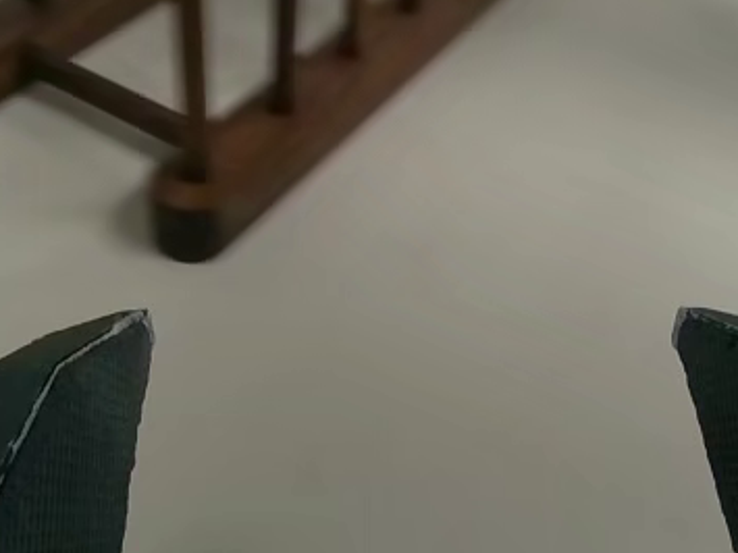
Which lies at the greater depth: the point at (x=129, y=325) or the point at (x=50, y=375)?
the point at (x=129, y=325)
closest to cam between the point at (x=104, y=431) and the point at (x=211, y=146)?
the point at (x=104, y=431)
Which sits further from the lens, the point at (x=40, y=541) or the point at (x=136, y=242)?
the point at (x=136, y=242)
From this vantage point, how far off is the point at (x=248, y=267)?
0.208 meters
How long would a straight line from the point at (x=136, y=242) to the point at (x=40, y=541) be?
0.149 meters
